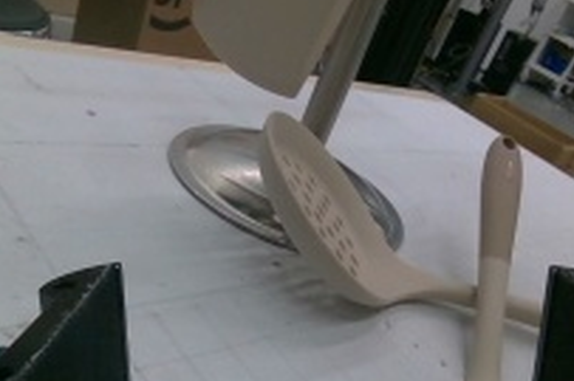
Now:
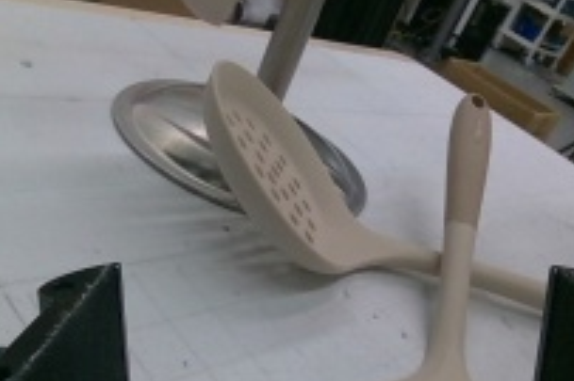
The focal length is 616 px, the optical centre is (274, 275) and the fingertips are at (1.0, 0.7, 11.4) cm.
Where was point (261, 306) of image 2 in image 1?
[311, 335]
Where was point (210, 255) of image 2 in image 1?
[263, 288]
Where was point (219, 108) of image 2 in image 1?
[273, 154]
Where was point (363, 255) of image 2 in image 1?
[403, 288]
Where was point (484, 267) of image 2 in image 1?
[518, 299]
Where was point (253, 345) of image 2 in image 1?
[305, 371]
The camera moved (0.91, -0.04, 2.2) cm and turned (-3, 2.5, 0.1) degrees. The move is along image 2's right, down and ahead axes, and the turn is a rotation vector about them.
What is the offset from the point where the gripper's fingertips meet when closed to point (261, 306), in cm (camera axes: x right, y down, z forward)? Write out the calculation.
Same point in image 1: (311, 335)
Lens distortion: small
Without the rotation = (311, 335) rotated by (3, -2.5, -0.1) degrees = (284, 302)
Parallax in x = 284 − 261 = 23 px
Pixels from centre = 284 − 274 = 10 px
Depth = (focal length × move right − pixels from centre × move ahead) ÷ parallax = (616 × 0.91 − 10 × 2.2) ÷ 23 = (560.56 − 22) ÷ 23 = 538.56 ÷ 23 = 23.4 cm
Right of the camera = (x − centre x) × depth ÷ focal length = (261 − 274) × 23.4 ÷ 616 = -0.5 cm
Down from the camera = (y − centre y) × depth ÷ focal length = (306 − 275) × 23.4 ÷ 616 = 1.2 cm
From the fingertips = (right, down, depth) − fingertips = (-0.5, 1.2, 23.4) − (1.0, 0.7, 11.4) = (-1.5, 0.5, 12.0) cm
If I closed now, would that point be between the fingertips? no
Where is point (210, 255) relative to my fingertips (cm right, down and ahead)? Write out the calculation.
Same point in image 1: (263, 288)
Lens distortion: small
Without the rotation = (263, 288) rotated by (3, -2.5, -0.1) degrees = (236, 256)
Parallax in x = 236 − 210 = 26 px
Pixels from centre = 236 − 274 = -38 px
Depth = (focal length × move right − pixels from centre × move ahead) ÷ parallax = (616 × 0.91 − (-38) × 2.2) ÷ 26 = (560.56 − (-83.6)) ÷ 26 = 644.16 ÷ 26 = 24.8 cm
Right of the camera = (x − centre x) × depth ÷ focal length = (210 − 274) × 24.8 ÷ 616 = -2.6 cm
Down from the camera = (y − centre y) × depth ÷ focal length = (255 − 275) × 24.8 ÷ 616 = -0.8 cm
From the fingertips = (right, down, depth) − fingertips = (-2.6, -0.8, 24.8) − (1.0, 0.7, 11.4) = (-3.6, -1.5, 13.4) cm
If I closed now, would that point be between the fingertips? no
